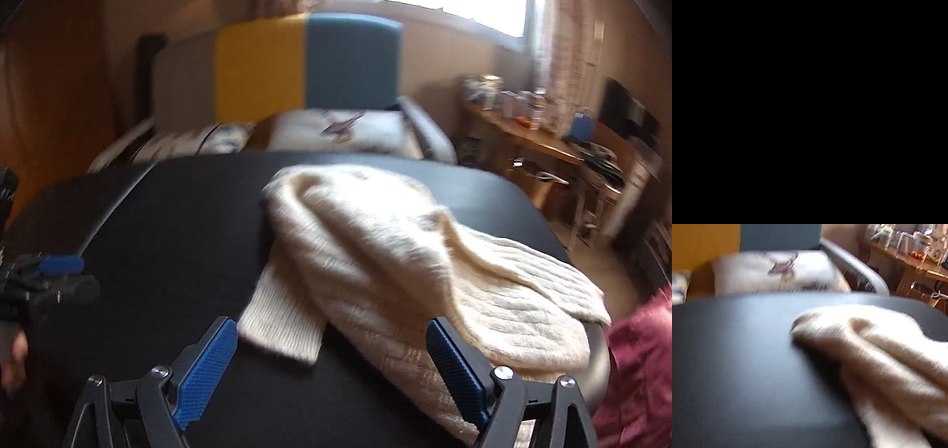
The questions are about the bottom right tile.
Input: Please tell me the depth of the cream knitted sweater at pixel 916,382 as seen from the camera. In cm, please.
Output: Measured from the camera, the cream knitted sweater at pixel 916,382 is 25 centimetres away.
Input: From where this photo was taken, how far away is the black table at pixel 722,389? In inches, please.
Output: Relative to the camera, the black table at pixel 722,389 sits at a depth of 9 inches.
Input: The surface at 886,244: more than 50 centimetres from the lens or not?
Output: yes
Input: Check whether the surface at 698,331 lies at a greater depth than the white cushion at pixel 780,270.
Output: no
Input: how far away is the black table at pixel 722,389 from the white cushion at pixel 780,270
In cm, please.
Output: The black table at pixel 722,389 lies at a distance from the white cushion at pixel 780,270 of about 59 centimetres.
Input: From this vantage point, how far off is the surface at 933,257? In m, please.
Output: The surface at 933,257 has a depth from the camera of 1.24 metres.
